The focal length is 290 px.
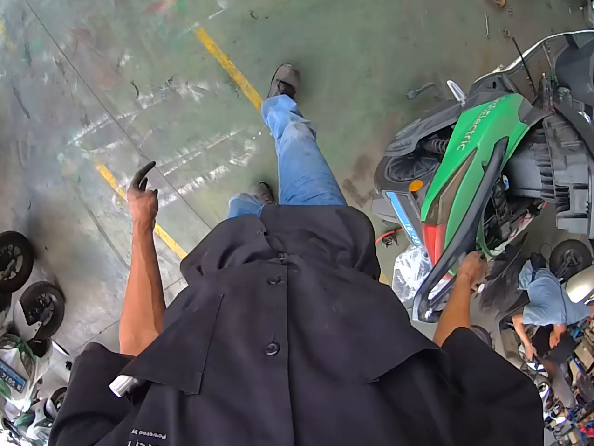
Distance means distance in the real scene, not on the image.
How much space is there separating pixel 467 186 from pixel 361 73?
84.1 centimetres

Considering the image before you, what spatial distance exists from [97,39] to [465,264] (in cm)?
171.3

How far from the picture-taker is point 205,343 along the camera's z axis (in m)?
0.23

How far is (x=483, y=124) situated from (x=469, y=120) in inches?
2.65

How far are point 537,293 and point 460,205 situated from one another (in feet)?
5.48

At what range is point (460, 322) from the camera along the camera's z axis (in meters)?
0.46

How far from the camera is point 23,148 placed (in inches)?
41.26

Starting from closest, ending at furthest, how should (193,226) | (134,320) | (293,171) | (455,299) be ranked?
(134,320) → (455,299) → (293,171) → (193,226)

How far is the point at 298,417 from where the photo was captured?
16.5 centimetres

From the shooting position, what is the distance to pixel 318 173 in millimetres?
671

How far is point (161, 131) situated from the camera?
119.5 centimetres

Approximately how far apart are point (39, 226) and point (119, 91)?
1.06m

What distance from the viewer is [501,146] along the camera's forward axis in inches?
24.80

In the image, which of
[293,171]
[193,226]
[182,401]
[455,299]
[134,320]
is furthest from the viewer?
[193,226]

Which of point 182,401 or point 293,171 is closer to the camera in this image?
point 182,401

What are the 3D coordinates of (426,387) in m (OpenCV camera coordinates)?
(0.103, 0.127, 0.182)

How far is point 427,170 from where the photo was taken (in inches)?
41.99

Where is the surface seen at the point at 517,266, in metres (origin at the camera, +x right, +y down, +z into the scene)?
(1.591, 0.307, 1.590)

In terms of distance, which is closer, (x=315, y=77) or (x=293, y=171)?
(x=293, y=171)

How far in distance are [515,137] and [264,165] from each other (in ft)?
3.50

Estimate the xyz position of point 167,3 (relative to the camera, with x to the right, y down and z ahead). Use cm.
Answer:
(-55.8, -99.2, 90.8)

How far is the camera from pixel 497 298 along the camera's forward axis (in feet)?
5.37
